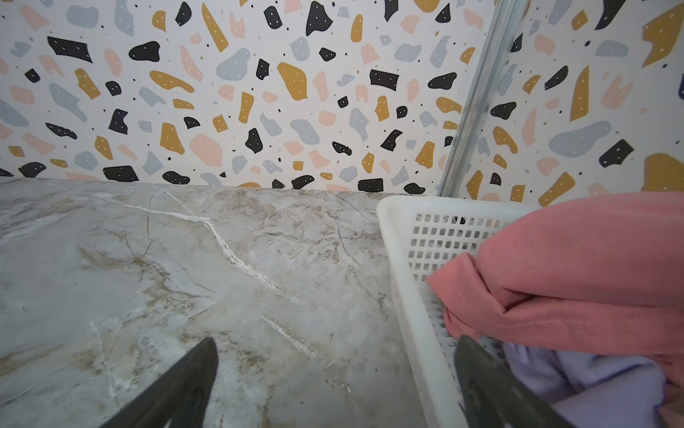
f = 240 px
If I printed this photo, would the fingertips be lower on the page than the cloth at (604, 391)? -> No
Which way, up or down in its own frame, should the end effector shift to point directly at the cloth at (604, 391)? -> Down
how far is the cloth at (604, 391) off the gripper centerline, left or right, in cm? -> Right: 17.5 cm
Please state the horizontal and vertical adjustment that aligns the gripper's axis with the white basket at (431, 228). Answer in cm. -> Right: 10.5 cm, down: 4.4 cm
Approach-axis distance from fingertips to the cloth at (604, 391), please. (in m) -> 0.027 m
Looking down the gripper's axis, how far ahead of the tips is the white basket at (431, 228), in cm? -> 16.1 cm
